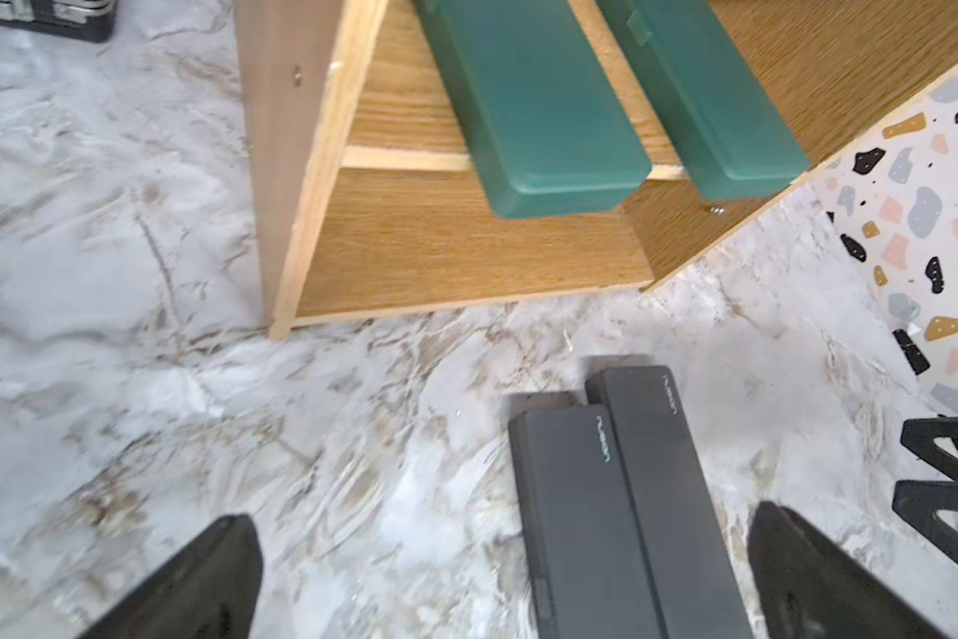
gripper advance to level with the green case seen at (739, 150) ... 18.5 centimeters.
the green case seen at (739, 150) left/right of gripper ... Right.
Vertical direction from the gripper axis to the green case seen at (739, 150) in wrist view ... Up.
